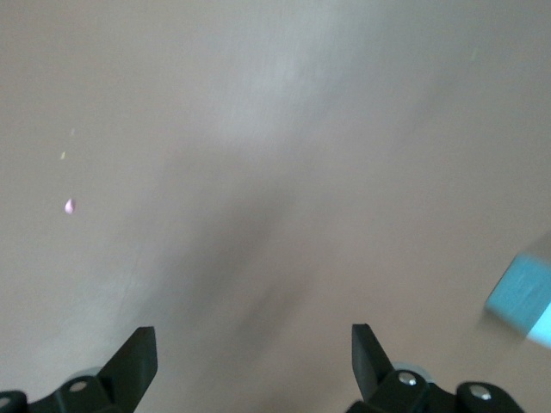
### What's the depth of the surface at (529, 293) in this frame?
From the viewpoint of this photo, the surface at (529, 293) is 317mm away.

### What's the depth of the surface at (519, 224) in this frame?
From the viewpoint of this photo, the surface at (519, 224) is 337mm away.

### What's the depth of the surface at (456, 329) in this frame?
From the viewpoint of this photo, the surface at (456, 329) is 358mm away.

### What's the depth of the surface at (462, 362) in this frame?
From the viewpoint of this photo, the surface at (462, 362) is 366mm away.

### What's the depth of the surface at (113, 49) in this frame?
From the viewpoint of this photo, the surface at (113, 49) is 281mm away.

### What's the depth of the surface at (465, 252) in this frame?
From the viewpoint of this photo, the surface at (465, 252) is 341mm away.

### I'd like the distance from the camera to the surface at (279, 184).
In this image, the depth of the surface at (279, 184) is roughly 314mm.

